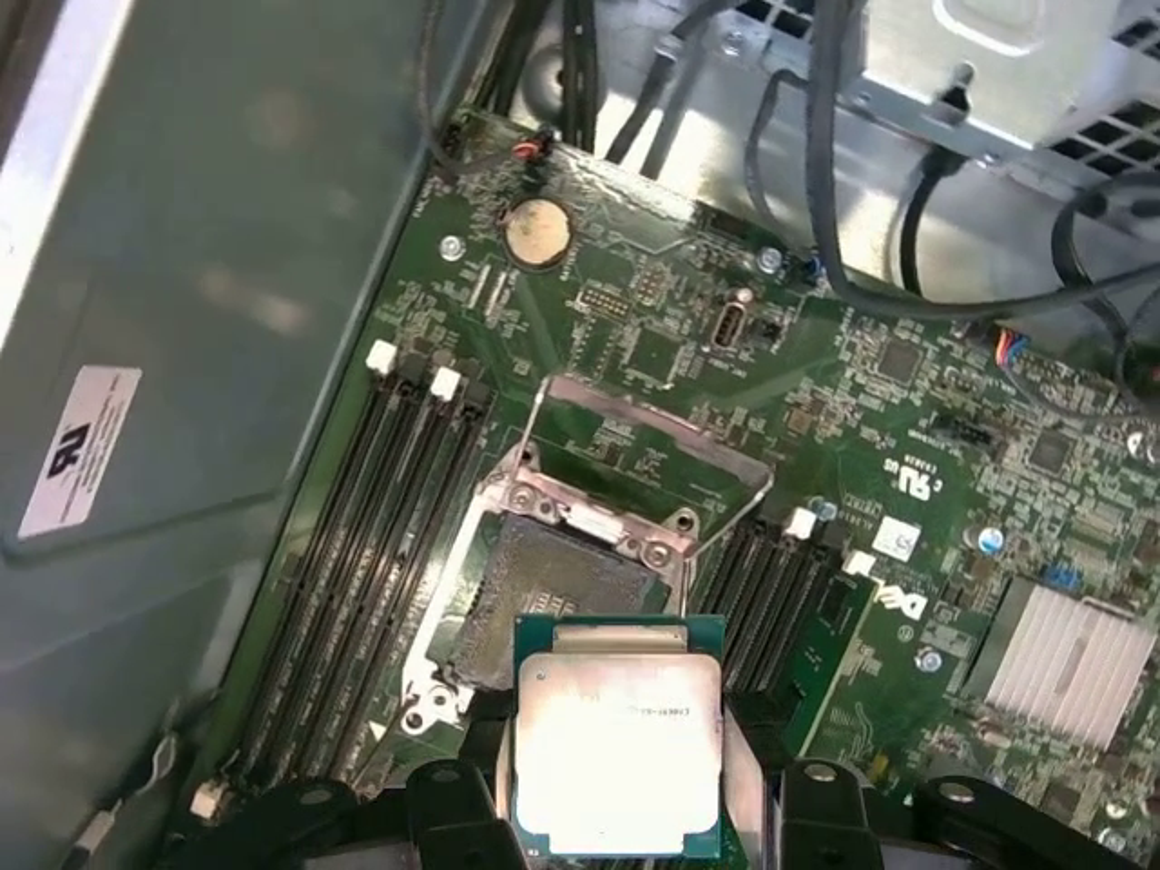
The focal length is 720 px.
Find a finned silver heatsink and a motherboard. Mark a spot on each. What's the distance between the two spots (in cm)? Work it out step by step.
Finned silver heatsink: at (1073, 662), depth ≈ 22.8 cm
Motherboard: at (936, 579), depth ≈ 23.7 cm
Difference in the image plane ≈ 4.8 cm
Depth difference = 23.7 - 22.8 = 0.9 cm
Total distance = sqrt(difference in the image plane^2 + depth difference^2) = sqrt(4.8^2 + 0.9^2) = 4.9 cm
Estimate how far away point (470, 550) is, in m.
0.23
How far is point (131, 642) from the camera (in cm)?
17.2
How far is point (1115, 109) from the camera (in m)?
0.21
